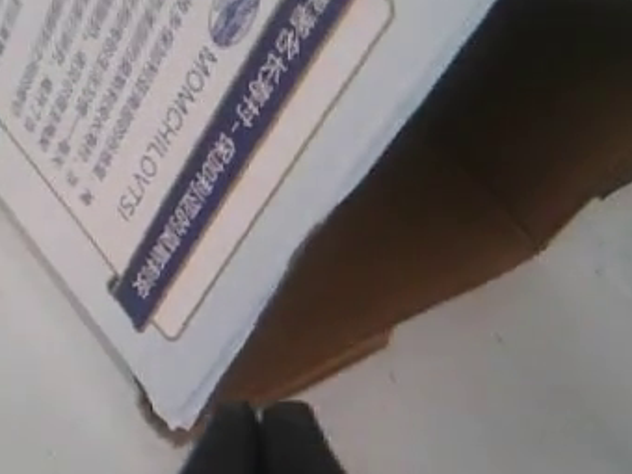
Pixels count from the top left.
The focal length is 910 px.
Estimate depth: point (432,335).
0.322 meters.
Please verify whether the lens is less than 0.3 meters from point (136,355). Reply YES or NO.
YES
